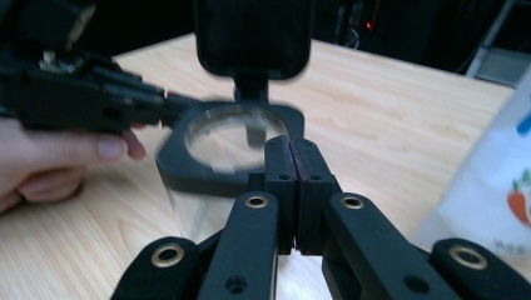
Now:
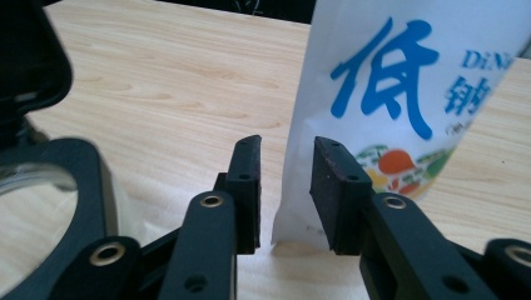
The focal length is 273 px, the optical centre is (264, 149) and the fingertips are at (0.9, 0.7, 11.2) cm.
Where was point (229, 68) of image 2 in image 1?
[356, 96]
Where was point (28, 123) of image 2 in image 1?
[267, 89]
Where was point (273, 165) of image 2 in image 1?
[402, 182]
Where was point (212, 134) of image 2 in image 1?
[344, 146]
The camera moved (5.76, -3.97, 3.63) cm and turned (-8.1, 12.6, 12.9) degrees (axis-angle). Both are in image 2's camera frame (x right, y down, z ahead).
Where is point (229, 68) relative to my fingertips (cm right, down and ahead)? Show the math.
Match in image 1: (356, 96)
Lens distortion: small
With the camera's turn undone = (356, 96) rotated by (8.1, -12.6, -12.9) degrees = (277, 45)
Shift in x = 277 - 229 = 48 px
Pixels from centre = 277 - 264 = 13 px
Depth = (focal length * move right - pixels from centre * move ahead) / shift = (273 * 5.76 - 13 * 3.63) / 48 = (1572.48 - 47.19) / 48 = 1525.29 / 48 = 31.8 cm
Right of the camera = (x - centre x) * depth / focal length = (229 - 264) * 31.8 / 273 = -4.1 cm
Down from the camera = (y - centre y) * depth / focal length = (68 - 149) * 31.8 / 273 = -9.4 cm
From the fingertips = (right, down, depth) - fingertips = (-4.1, -9.4, 31.8) - (0.9, 0.7, 11.2) = (-5.0, -10.1, 20.6) cm
Between the fingers? no
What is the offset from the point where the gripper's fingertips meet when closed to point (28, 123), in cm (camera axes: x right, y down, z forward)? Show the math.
Match in image 1: (267, 89)
Lens distortion: small
With the camera's turn undone = (267, 89) rotated by (8.1, -12.6, -12.9) degrees = (186, 53)
Shift in x = 186 - 28 = 158 px
Pixels from centre = 186 - 264 = -78 px
Depth = (focal length * move right - pixels from centre * move ahead) / shift = (273 * 5.76 - (-78) * 3.63) / 158 = (1572.48 - (-283.14)) / 158 = 1855.62 / 158 = 11.7 cm
Right of the camera: about -10.3 cm
Down from the camera: about -1.2 cm
From the fingertips = (right, down, depth) - fingertips = (-10.3, -1.2, 11.7) - (0.9, 0.7, 11.2) = (-11.2, -1.9, 0.5) cm
Between the fingers? no
